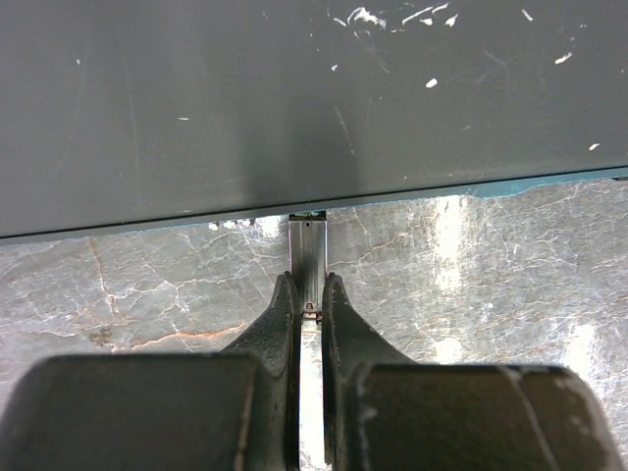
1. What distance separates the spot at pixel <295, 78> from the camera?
3.8 inches.
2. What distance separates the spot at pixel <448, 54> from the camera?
3.6 inches.
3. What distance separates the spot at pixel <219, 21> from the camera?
3.6 inches.
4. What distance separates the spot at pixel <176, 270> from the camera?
6.6 inches.
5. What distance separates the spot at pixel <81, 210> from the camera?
4.4 inches.
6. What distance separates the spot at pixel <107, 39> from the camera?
3.7 inches.
